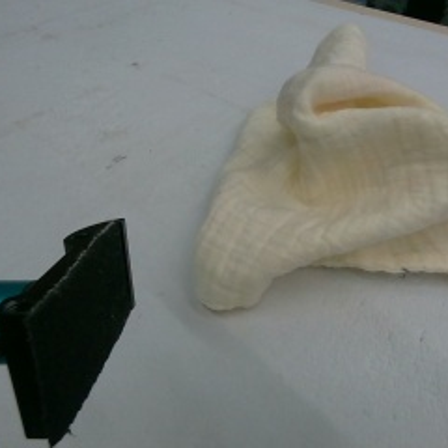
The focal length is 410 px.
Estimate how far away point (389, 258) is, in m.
0.20
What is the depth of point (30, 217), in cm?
22.9
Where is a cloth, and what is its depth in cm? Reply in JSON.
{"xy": [353, 178], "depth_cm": 19.2}
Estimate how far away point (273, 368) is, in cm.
16.3
